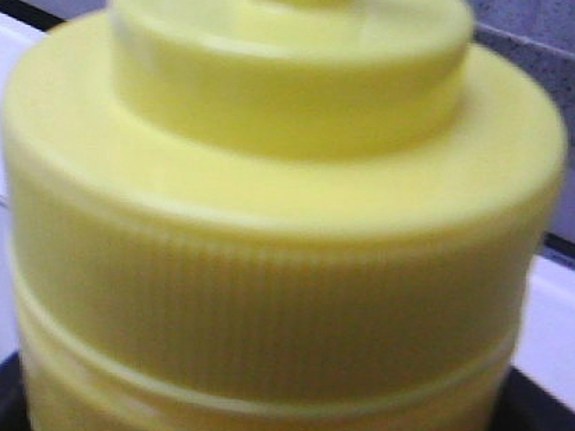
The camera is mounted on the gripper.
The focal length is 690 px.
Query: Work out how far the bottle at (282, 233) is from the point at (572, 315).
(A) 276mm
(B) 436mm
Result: A
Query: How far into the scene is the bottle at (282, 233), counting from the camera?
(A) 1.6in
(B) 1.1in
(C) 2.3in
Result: C
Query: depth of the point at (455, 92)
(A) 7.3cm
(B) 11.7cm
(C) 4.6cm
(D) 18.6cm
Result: A
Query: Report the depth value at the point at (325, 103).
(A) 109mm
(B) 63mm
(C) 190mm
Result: B
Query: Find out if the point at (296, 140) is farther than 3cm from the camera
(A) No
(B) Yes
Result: B
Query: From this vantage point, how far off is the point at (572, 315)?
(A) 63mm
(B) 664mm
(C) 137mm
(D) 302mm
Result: D
